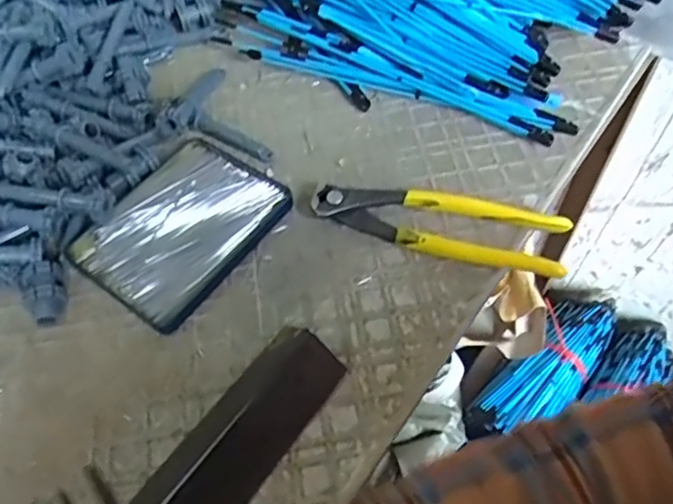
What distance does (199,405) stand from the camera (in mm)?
352

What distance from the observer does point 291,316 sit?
37.8 centimetres

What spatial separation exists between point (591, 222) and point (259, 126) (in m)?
0.65

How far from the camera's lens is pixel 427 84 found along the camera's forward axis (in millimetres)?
459

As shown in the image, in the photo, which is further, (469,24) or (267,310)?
(469,24)

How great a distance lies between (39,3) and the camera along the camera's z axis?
47.8 cm

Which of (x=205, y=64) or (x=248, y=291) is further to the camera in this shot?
(x=205, y=64)

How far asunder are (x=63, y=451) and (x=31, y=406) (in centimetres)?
3.8

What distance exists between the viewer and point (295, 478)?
32.6 centimetres

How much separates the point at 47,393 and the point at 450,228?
27.1 centimetres

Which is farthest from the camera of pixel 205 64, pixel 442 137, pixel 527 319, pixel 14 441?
pixel 527 319

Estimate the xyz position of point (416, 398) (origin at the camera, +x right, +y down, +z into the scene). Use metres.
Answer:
(0.046, 0.083, 0.348)

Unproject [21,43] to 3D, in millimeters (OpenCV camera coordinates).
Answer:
(-234, -155, 454)

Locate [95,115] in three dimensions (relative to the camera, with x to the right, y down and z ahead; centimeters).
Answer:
(-18.1, -10.3, 45.9)

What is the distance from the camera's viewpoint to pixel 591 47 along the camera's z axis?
1.605ft

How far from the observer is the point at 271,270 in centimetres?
39.6

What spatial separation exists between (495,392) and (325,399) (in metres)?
0.64

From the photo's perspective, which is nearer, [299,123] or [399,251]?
[399,251]

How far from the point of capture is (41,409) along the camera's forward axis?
35.3 cm

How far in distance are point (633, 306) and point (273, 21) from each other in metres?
0.80

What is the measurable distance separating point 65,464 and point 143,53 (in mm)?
331

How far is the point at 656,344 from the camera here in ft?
3.15

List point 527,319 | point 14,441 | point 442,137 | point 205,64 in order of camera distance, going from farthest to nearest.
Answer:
point 527,319, point 205,64, point 442,137, point 14,441
